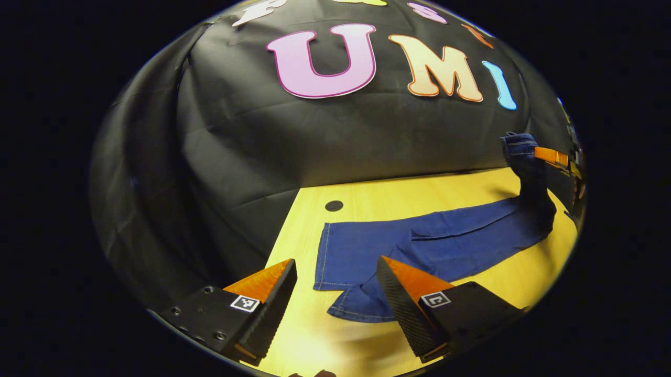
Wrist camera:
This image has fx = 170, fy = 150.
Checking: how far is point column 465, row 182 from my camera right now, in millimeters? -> 481mm, roughly.
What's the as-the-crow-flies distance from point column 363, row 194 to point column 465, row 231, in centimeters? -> That's roughly 33.6cm.
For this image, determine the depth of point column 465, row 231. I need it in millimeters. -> 297mm or so.
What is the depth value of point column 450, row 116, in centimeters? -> Around 40.9cm.
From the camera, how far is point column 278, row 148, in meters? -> It's about 0.494m away.
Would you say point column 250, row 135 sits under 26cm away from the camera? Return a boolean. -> false
